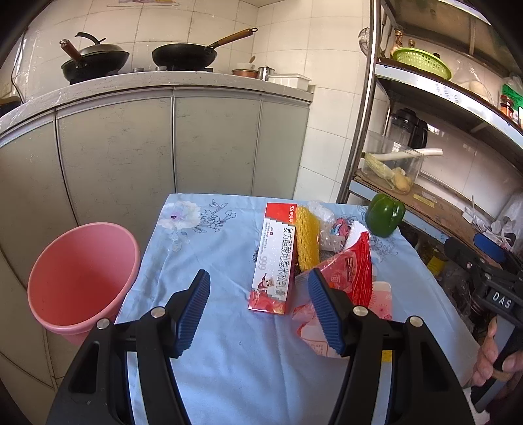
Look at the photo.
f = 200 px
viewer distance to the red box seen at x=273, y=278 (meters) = 0.211
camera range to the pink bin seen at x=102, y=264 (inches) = 12.2
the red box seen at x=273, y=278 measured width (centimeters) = 4.3
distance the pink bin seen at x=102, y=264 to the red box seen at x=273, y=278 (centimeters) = 34.8
